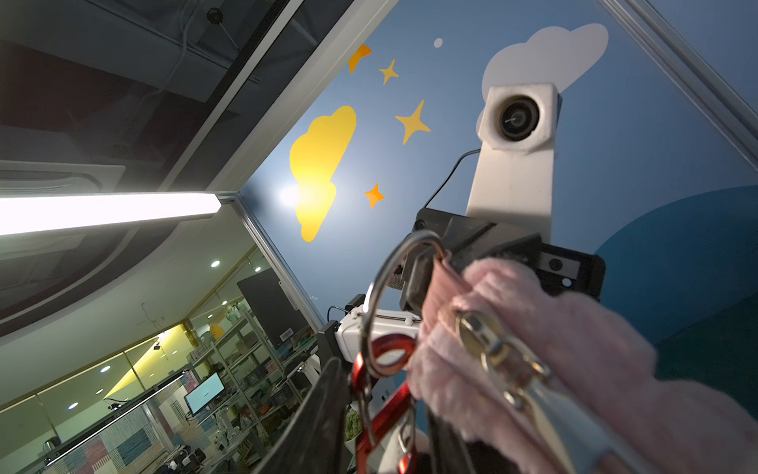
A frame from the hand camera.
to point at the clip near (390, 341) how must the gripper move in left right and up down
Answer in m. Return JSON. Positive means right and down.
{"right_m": 0.003, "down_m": -0.005}
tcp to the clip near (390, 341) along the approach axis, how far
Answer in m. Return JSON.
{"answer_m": 0.008}
